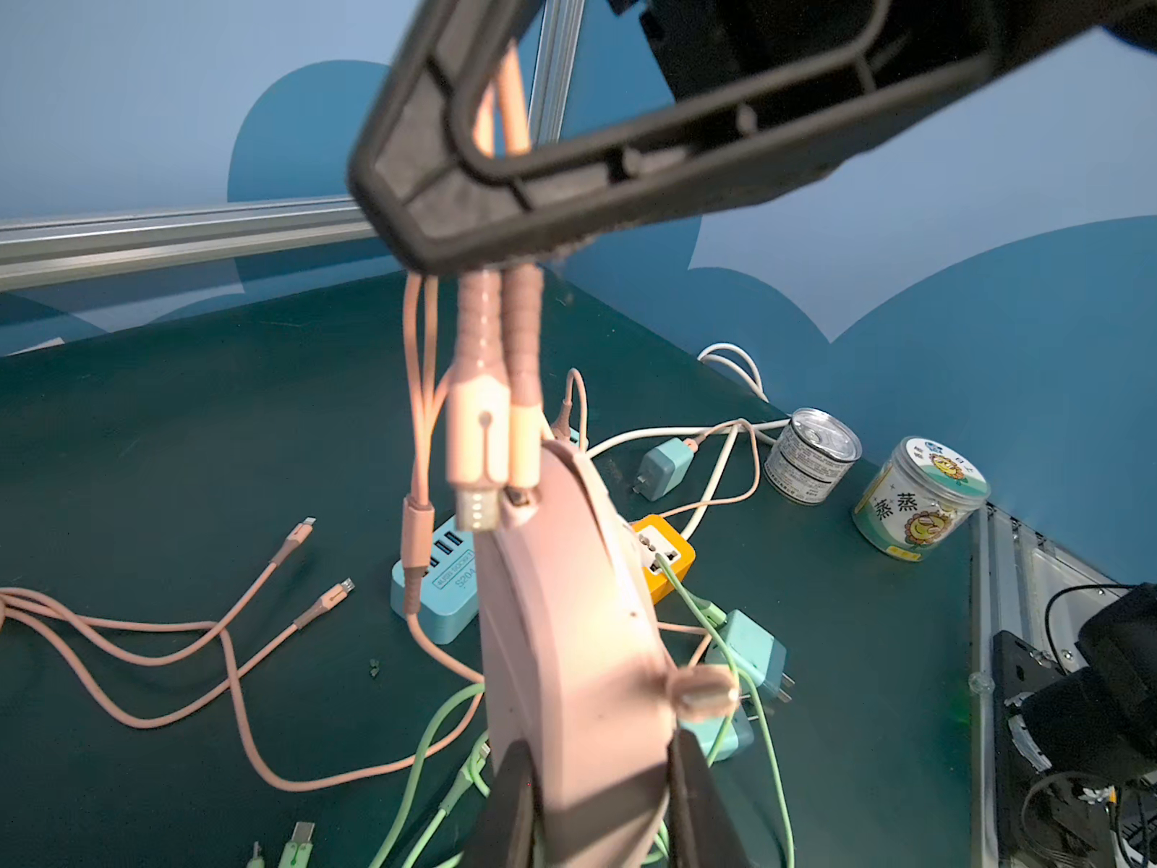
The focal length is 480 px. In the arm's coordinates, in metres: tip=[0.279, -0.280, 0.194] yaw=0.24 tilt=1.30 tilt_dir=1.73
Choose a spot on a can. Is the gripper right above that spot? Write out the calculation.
Can: pixel (814, 453)
Where the gripper would land: (591, 745)
Gap right in the image ≈ 0.258 m
Gap up in the image ≈ 0.309 m
Image right, in the arm's axes = (cos(yaw), sin(yaw)) = (cos(0.24), sin(0.24)) = (0.971, 0.238)
Image up, in the arm's axes = (-sin(yaw), cos(yaw)) = (-0.238, 0.971)
Move = gap right × image right + gap up × image up = 0.258 × (0.971, 0.238) + 0.309 × (-0.238, 0.971) = (0.177, 0.361) m
Goal = tip + move = (0.279, -0.280) + (0.177, 0.361) = (0.456, 0.081) m
Distance to move = √(0.177² + 0.361²) = 0.402 m
Lined up (within 0.02 m)? 0.402 ≥ 0.02, so no
